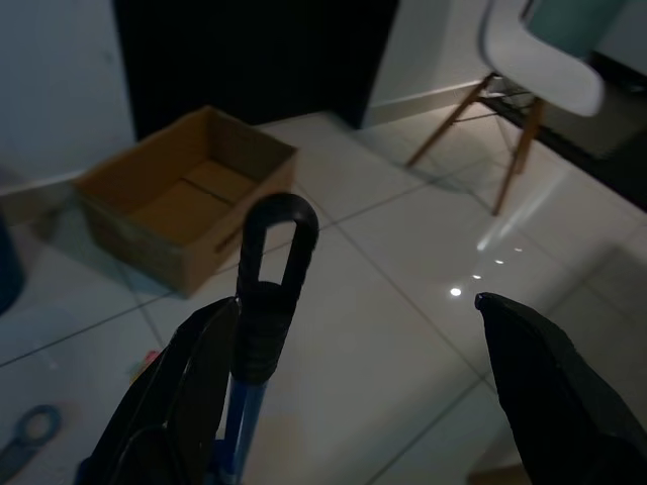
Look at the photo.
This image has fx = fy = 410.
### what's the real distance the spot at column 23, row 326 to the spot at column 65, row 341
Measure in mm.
92 millimetres

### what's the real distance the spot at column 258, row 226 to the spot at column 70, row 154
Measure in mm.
1059 millimetres

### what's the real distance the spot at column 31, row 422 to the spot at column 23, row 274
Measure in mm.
323 millimetres

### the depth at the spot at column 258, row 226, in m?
0.100 metres

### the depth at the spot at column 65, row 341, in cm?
84.6 centimetres

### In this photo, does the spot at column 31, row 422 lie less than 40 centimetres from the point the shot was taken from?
no

